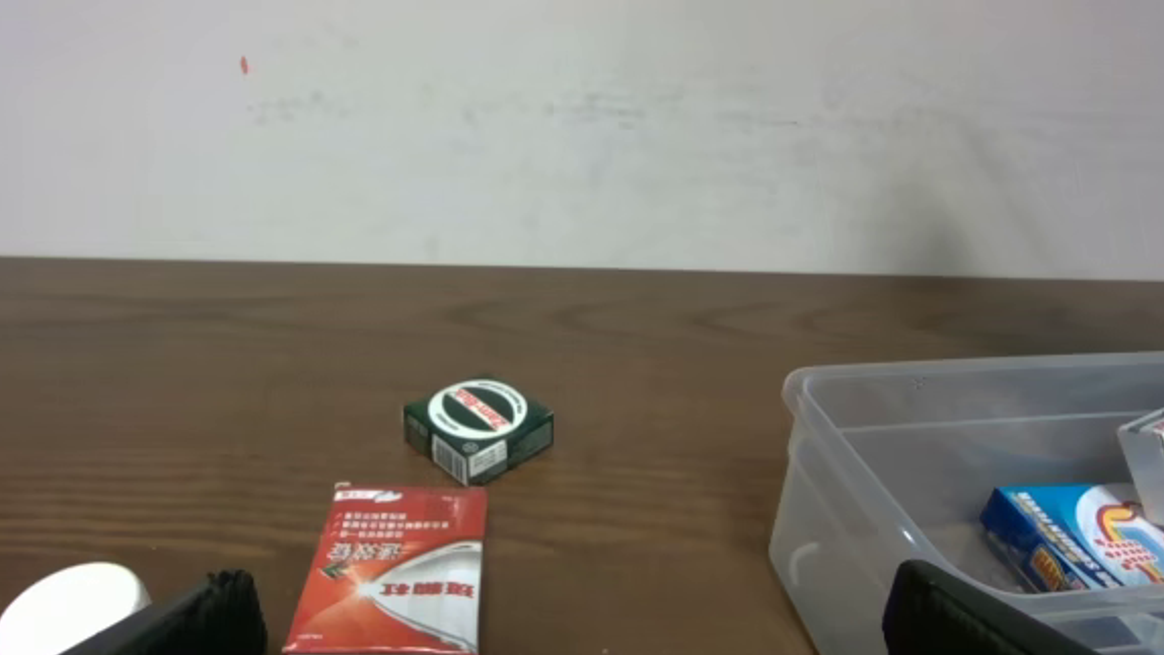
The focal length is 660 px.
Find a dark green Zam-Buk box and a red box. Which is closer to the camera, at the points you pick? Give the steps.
Dark green Zam-Buk box: pixel (479, 426), depth: about 36.3 cm
Red box: pixel (384, 625), depth: about 24.9 cm
Comparison: 24.9 < 36.3
Closer: red box
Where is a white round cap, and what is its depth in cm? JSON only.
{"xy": [92, 595], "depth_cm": 16.5}
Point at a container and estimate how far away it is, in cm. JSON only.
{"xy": [921, 434], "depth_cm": 31.5}
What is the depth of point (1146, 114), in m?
0.578
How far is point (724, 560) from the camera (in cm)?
32.4
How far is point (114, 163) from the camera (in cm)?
55.5
